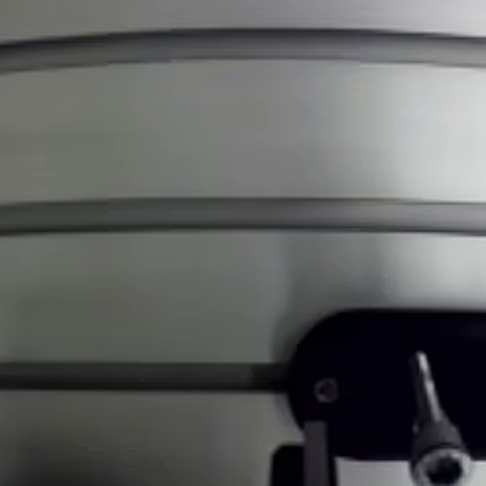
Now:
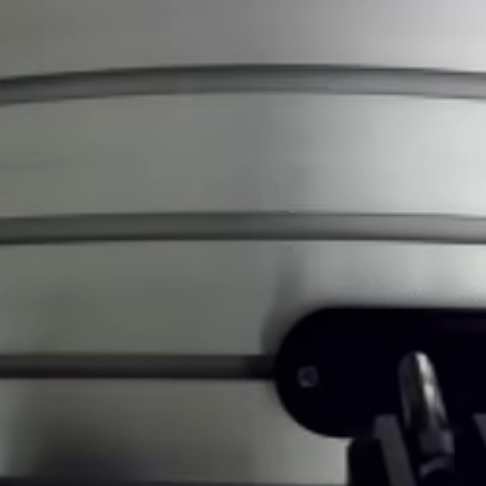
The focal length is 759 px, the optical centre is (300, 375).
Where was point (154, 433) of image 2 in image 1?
[143, 453]
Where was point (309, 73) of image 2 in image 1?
[322, 39]
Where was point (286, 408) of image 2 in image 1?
[300, 425]
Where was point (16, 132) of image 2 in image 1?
out of view
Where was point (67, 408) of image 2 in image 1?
[44, 423]
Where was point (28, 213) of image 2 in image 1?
out of view
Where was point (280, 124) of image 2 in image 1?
[288, 97]
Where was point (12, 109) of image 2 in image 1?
out of view
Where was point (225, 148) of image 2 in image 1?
[224, 124]
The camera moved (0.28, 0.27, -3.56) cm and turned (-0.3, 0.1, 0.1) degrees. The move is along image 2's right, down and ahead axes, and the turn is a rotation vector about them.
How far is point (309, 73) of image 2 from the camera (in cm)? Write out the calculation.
Same point in image 1: (322, 39)
Lens distortion: too large to triangulate
Estimated depth ≈ 24.0 cm
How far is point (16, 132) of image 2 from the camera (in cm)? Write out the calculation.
Same point in image 1: out of view, so can't triangulate
Estimated depth ≈ 24.0 cm
